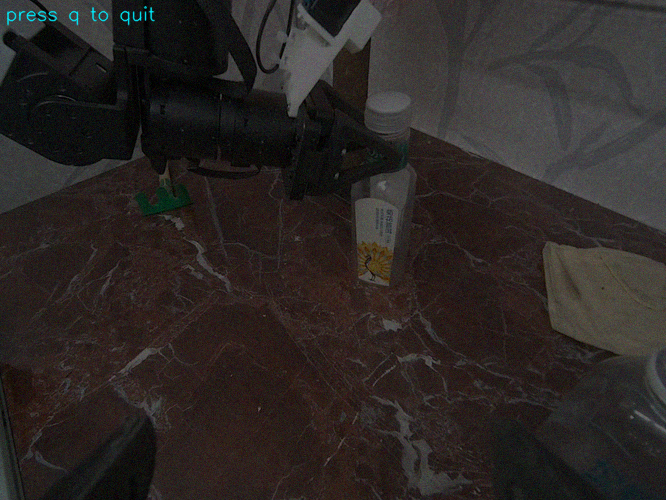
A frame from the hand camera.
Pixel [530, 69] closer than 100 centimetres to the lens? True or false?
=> true
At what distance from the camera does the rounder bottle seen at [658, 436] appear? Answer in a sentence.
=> It's about 19.6 centimetres away.
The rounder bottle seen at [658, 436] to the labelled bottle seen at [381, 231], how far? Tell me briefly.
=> Estimated: 23.2 centimetres.
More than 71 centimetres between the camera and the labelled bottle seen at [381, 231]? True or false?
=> false
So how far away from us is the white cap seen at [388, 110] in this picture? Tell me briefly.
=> About 29.2 centimetres.
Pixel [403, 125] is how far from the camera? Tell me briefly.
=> 30.0 centimetres from the camera.
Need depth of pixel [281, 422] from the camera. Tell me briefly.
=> Close to 32.5 centimetres.
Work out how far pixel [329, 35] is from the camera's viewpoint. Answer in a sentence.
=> The depth is 24.1 centimetres.
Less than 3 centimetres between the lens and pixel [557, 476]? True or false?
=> false
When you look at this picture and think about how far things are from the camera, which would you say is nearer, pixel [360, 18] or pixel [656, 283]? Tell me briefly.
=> Going with pixel [360, 18].
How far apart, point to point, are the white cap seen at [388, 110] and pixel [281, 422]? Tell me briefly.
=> Roughly 27.4 centimetres in a straight line.
